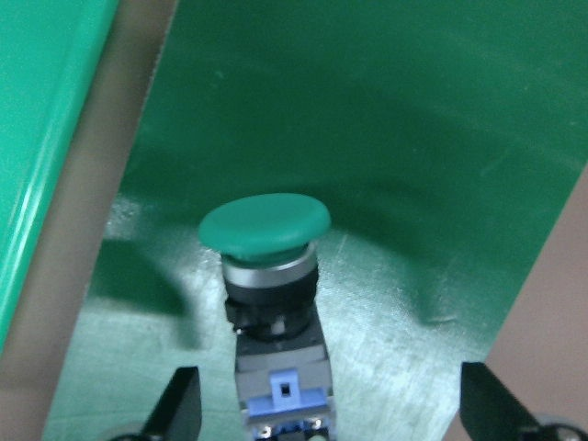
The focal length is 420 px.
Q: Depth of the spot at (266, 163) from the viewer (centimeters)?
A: From where the picture was taken, the spot at (266, 163) is about 14.0 centimeters away.
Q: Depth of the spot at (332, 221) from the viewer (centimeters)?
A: From where the picture was taken, the spot at (332, 221) is about 14.7 centimeters away.
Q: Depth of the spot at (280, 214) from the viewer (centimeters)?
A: From where the picture was taken, the spot at (280, 214) is about 12.7 centimeters away.
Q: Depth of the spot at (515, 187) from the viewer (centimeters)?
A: From where the picture was taken, the spot at (515, 187) is about 15.0 centimeters away.
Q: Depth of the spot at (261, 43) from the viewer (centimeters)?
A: From where the picture was taken, the spot at (261, 43) is about 13.1 centimeters away.
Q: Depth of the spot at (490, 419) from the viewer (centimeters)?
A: From where the picture was taken, the spot at (490, 419) is about 12.3 centimeters away.
